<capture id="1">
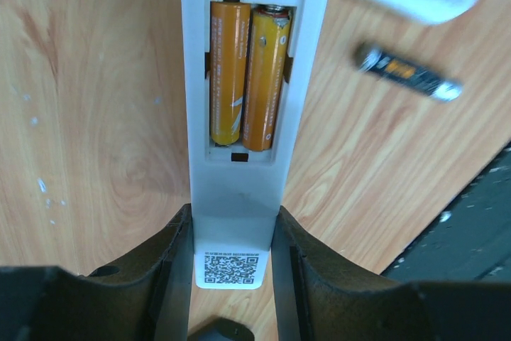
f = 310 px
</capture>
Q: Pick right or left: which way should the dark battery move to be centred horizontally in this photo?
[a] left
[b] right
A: [a] left
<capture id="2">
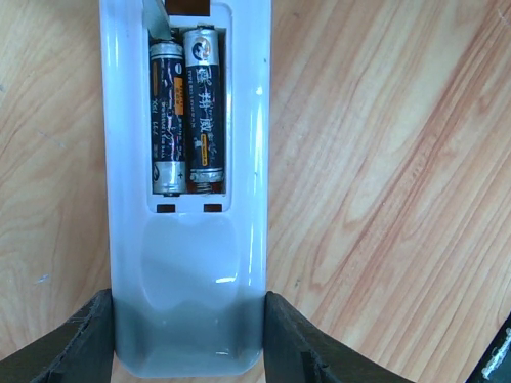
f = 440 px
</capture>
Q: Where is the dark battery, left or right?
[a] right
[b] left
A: [b] left
